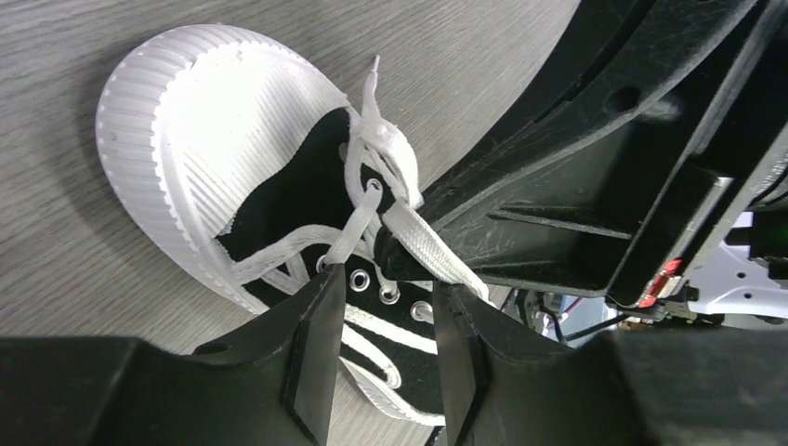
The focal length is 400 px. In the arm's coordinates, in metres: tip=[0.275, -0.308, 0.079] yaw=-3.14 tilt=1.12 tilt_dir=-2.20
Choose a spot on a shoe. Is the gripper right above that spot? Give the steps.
Shoe: pixel (264, 178)
Spot straight below the gripper: (385, 273)
Offset right in the picture: about -0.036 m
Offset up in the picture: about 0.035 m
Picture right, in the arm's axes = (cos(yaw), sin(yaw)) = (cos(-3.14), sin(-3.14)) = (-1.000, -0.002)
Picture up, in the arm's axes = (-sin(yaw), cos(yaw)) = (0.002, -1.000)
Move = offset right * picture right + offset up * picture up = -0.036 * (-1.000, -0.002) + 0.035 * (0.002, -1.000) = (0.036, -0.035) m
Target = tip + move = (0.275, -0.308) + (0.036, -0.035) = (0.311, -0.343) m
Distance to move = sqrt(0.036^2 + (-0.035)^2) = 0.050 m
Lined up (within 0.02 m)? 0.050 >= 0.02, so no
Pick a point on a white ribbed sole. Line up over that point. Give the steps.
White ribbed sole: pixel (215, 102)
Spot straight below the gripper: (385, 273)
Offset right in the picture: about -0.053 m
Offset up in the picture: about 0.056 m
Picture right, in the arm's axes = (cos(yaw), sin(yaw)) = (cos(-3.14), sin(-3.14)) = (-1.000, -0.002)
Picture up, in the arm's axes = (-sin(yaw), cos(yaw)) = (0.002, -1.000)
Move = offset right * picture right + offset up * picture up = -0.053 * (-1.000, -0.002) + 0.056 * (0.002, -1.000) = (0.053, -0.056) m
Target = tip + move = (0.275, -0.308) + (0.053, -0.056) = (0.328, -0.364) m
Distance to move = sqrt(0.053^2 + (-0.056)^2) = 0.077 m
Lined up before moving (within 0.02 m)? 0.077 >= 0.02, so no
